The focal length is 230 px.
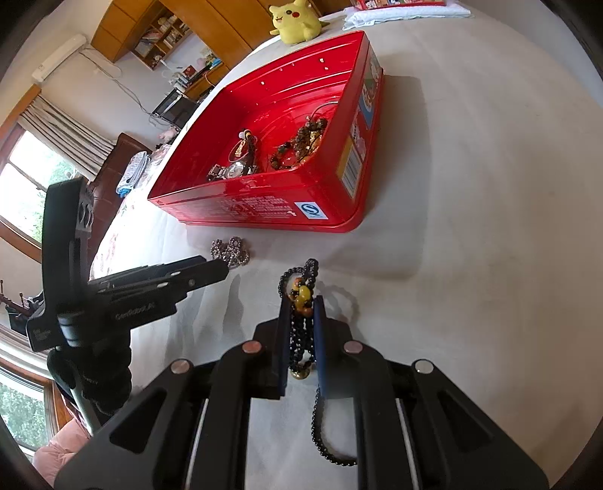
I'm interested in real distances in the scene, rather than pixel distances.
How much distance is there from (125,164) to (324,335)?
2.849m

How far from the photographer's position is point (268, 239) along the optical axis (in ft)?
0.626

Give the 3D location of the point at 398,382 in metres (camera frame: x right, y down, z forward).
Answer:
(0.032, 0.044, 0.062)

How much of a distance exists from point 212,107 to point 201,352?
336mm

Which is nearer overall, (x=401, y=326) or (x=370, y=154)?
(x=401, y=326)

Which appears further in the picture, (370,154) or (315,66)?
(315,66)

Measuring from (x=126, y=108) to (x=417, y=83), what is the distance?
318.8cm

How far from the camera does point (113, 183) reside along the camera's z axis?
1795mm

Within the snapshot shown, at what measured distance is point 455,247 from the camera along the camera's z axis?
115 millimetres

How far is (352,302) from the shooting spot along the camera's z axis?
0.440 ft

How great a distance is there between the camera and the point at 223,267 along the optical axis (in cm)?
18.3

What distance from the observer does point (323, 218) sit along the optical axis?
146 millimetres

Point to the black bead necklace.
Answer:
(302,332)

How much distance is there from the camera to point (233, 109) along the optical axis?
322 millimetres

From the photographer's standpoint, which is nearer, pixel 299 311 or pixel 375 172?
pixel 299 311

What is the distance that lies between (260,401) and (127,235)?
1853 millimetres

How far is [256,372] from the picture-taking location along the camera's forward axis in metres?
0.068

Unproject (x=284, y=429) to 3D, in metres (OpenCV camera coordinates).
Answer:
(-0.012, 0.118, 0.116)
